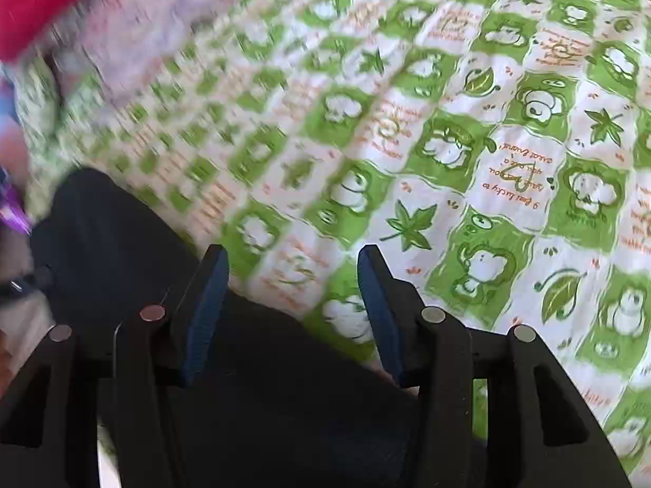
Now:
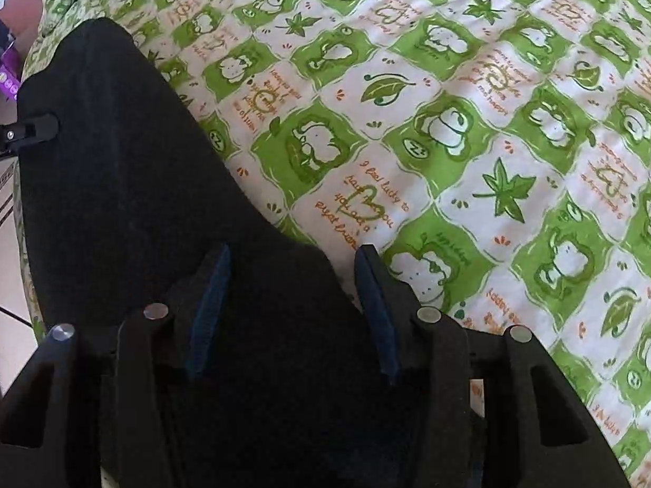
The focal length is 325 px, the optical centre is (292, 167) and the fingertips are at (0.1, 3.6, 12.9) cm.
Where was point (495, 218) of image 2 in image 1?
[404, 253]
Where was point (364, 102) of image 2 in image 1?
[284, 189]
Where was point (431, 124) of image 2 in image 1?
[337, 191]
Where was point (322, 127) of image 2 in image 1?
[257, 219]
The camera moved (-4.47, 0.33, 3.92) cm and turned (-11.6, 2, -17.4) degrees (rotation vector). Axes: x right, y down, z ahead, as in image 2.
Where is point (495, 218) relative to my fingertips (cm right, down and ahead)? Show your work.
In image 1: (404, 253)
Lens distortion: too large to triangulate
Depth ≈ 11.1 cm
Right of the camera ≈ 8.2 cm
Down from the camera ≈ 2.0 cm
From the fingertips = (right, down, depth) − fingertips = (8.2, 2.0, 11.1) − (0.1, 3.6, 12.9) = (8.1, -1.6, -1.8) cm
Would closing now pinch that exact spot? no
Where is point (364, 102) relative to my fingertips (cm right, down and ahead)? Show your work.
In image 1: (284, 189)
Lens distortion: small
With the camera's turn undone = (284, 189) rotated by (11.6, -2, 17.4) degrees = (276, 119)
Parallax in x = 276 − 364 = -88 px
Pixels from centre = 276 − 292 = -16 px
Depth = (focal length × move right − pixels from centre × move ahead) ÷ parallax = (325 × (-4.47) − (-16) × 3.92) ÷ (-88) = (-1452.75 − (-62.72)) ÷ (-88) = -1390.03 ÷ (-88) = 15.8 cm
Right of the camera ≈ 3.6 cm
Down from the camera ≈ -3.3 cm
From the fingertips = (right, down, depth) − fingertips = (3.6, -3.3, 15.8) − (0.1, 3.6, 12.9) = (3.5, -6.9, 2.9) cm
Would closing now pinch that exact spot? no
